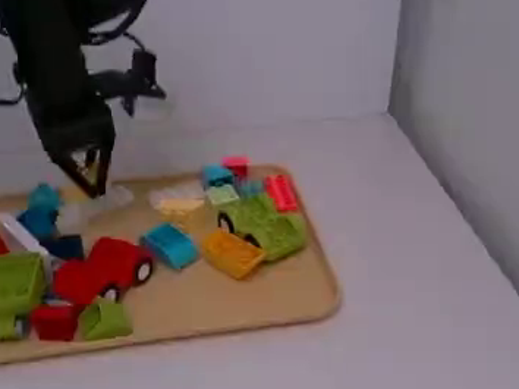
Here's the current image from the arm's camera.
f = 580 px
Prompt: If a flashlight at the green car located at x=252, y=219 were aimed straight at the blue block located at x=167, y=242, which way across the photo would its beam point, left or right?
Response: left

Prompt: If the black wheel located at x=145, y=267 were slid straight up to the top edge of the photo, would it still be in the left half?
Response: yes

Prompt: Which way, right or left, would the green car travel in the picture if someone kicked it straight at the black wheel?
Response: left

Prompt: To find the blue block located at x=167, y=242 in a copy of this photo flipped top-to-bottom, should you look on the left or right?
Response: left

